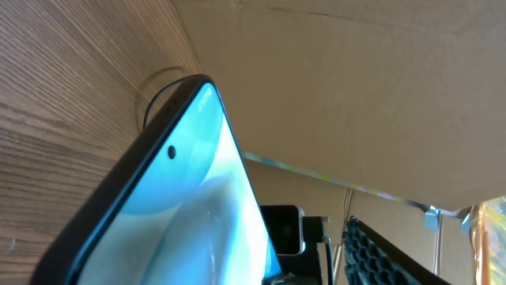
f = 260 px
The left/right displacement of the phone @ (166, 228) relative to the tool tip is 2.0 centimeters left.
